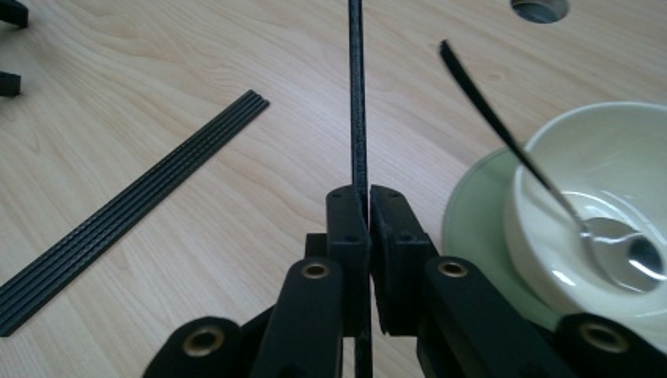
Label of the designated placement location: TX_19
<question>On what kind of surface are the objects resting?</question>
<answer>A light wood-grain tabletop</answer>
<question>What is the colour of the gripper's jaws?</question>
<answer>Black</answer>
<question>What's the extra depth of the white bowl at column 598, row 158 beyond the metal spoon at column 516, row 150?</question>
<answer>3.6 cm</answer>
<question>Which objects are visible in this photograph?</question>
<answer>The photograph shows a bowl on a saucer, a spoon, several thin sticks and the jaws of a gripper.</answer>
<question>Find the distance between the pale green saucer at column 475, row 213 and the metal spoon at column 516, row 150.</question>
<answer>7.4 cm</answer>
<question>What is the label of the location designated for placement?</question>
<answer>The label of the designated placement location is TX_19.</answer>
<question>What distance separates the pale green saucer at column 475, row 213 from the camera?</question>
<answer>22.5 cm</answer>
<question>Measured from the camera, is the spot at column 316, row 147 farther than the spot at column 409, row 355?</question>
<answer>yes</answer>
